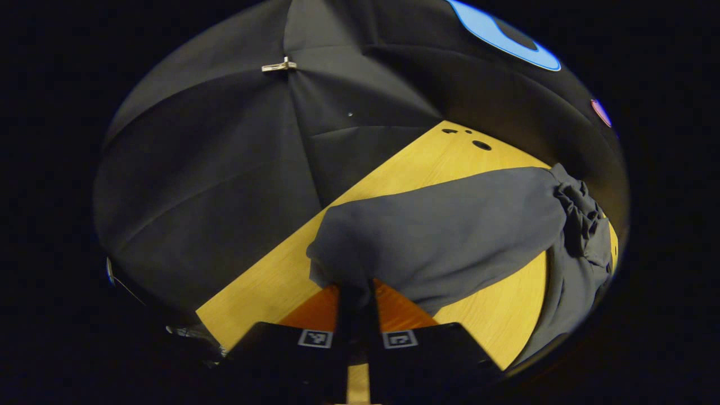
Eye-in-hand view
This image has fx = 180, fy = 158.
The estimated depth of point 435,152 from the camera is 31.3 cm.
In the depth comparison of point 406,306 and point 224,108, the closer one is point 406,306.
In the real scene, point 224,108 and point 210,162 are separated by 16.4 cm, point to point.
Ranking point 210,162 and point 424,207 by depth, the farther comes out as point 210,162.
